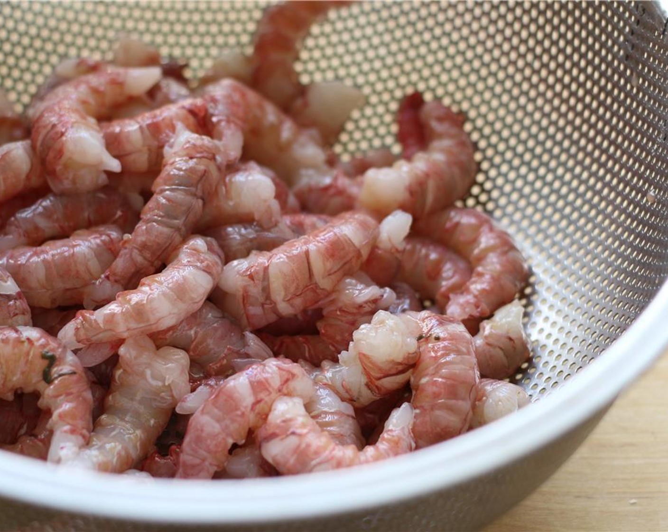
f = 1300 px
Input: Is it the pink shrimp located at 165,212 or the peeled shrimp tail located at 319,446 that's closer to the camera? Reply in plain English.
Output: Of the peeled shrimp tail located at 319,446 and the pink shrimp located at 165,212, the one nearer the lens is the peeled shrimp tail.
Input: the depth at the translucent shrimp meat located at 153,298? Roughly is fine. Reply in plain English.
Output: The translucent shrimp meat located at 153,298 lies at roughly 14in from the camera.
